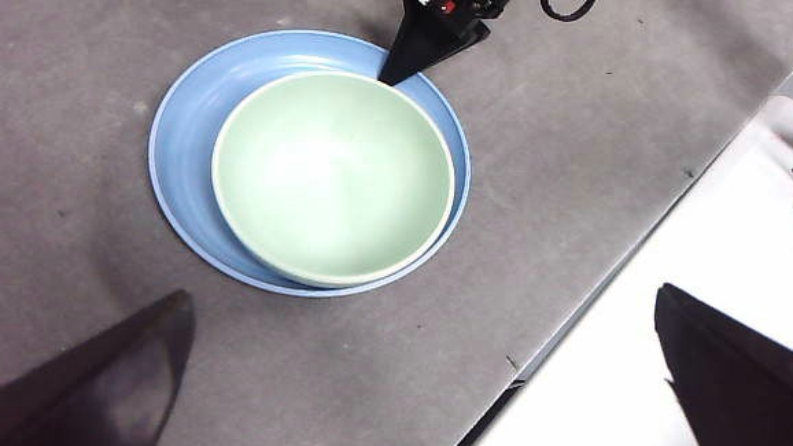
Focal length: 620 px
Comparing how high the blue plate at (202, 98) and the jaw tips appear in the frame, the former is higher.
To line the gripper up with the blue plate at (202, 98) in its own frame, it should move 14.9 cm left and 3.8 cm down.
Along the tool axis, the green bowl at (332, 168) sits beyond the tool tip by 28.1 cm.
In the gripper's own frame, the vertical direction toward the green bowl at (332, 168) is down.
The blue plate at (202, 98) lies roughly 33.1 cm from the fingertips.
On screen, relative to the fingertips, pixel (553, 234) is higher.
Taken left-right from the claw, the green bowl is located 6.4 cm left.
